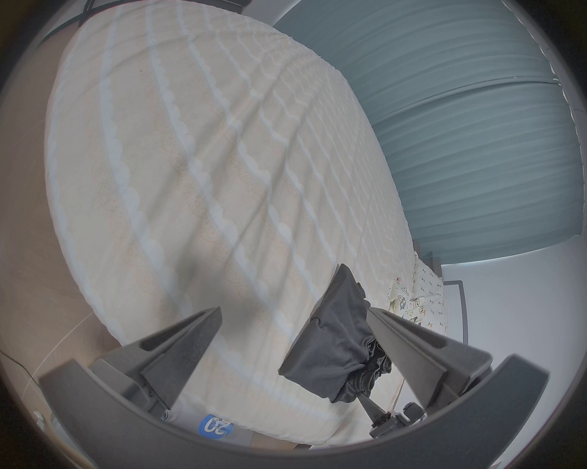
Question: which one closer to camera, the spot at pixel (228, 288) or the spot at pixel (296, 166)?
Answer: The spot at pixel (228, 288).

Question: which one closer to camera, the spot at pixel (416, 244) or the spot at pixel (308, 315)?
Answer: The spot at pixel (308, 315).

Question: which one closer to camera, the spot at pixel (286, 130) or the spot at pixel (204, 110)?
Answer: The spot at pixel (204, 110).

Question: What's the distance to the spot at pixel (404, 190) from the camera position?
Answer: Roughly 1313 mm.

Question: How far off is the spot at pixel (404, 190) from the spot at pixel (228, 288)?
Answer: Roughly 1694 mm.

